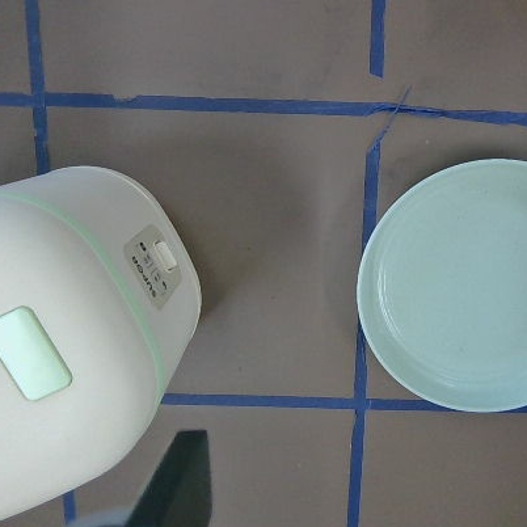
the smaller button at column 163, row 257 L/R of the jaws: left
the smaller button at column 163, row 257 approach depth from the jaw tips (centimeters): 23
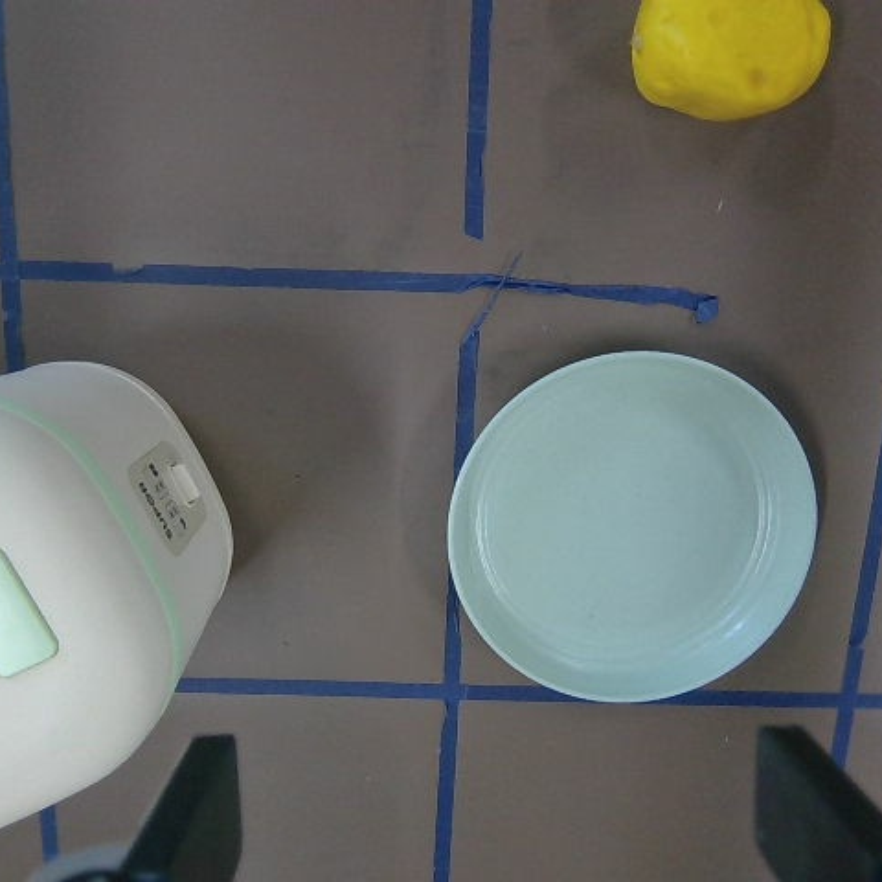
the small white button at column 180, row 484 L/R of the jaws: left
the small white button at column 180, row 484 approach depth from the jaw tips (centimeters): 24
